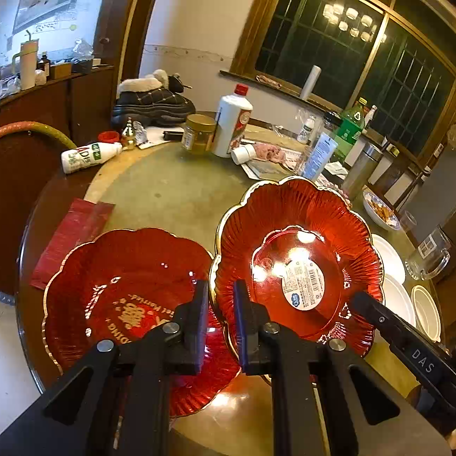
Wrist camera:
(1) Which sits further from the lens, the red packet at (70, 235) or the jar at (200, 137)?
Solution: the jar
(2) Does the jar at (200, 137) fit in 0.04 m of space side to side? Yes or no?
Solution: no
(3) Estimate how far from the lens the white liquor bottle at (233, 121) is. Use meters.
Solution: 0.444 m
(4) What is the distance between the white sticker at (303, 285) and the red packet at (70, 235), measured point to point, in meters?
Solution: 0.318 m
